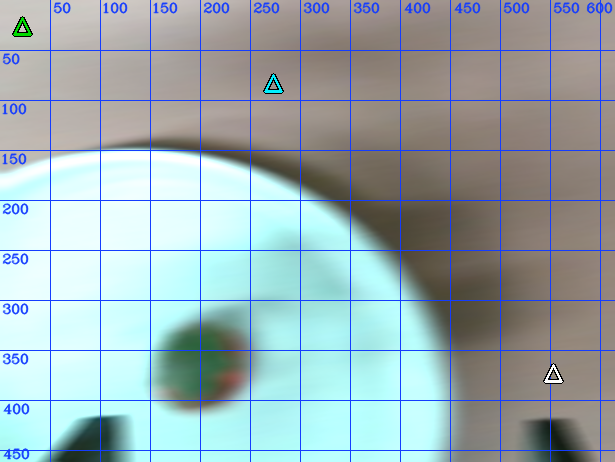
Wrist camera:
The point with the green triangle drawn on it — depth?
I'd estimate 9.0 in.
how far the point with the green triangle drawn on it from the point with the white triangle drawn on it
I'd say 8.8 in.
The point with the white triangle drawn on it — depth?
About 10.5 in.
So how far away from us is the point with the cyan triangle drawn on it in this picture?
9.1 in.
